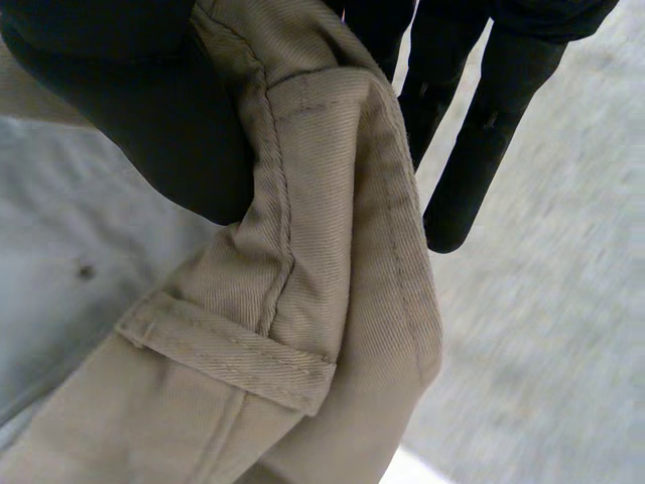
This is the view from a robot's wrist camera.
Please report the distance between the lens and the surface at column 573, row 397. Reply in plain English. Relative to the camera, the surface at column 573, row 397 sits at a depth of 47.4 centimeters.
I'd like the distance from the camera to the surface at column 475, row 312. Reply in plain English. The surface at column 475, row 312 has a depth from the camera of 51.6 centimeters.
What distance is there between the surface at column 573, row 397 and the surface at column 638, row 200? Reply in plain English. The real-world distance between the surface at column 573, row 397 and the surface at column 638, row 200 is approximately 24.9 centimeters.
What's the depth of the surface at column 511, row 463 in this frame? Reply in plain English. The camera's distance to the surface at column 511, row 463 comes out to 49.0 centimeters.
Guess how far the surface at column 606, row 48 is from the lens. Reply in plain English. Along the camera's viewing axis, the surface at column 606, row 48 is 49.3 centimeters out.
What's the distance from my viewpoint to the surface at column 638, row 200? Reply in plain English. Along the camera's viewing axis, the surface at column 638, row 200 is 46.9 centimeters out.
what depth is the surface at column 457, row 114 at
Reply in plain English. The camera is separated from the surface at column 457, row 114 by 54.5 centimeters.
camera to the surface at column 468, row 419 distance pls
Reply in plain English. Looking through the camera, the surface at column 468, row 419 is about 51.0 centimeters away.
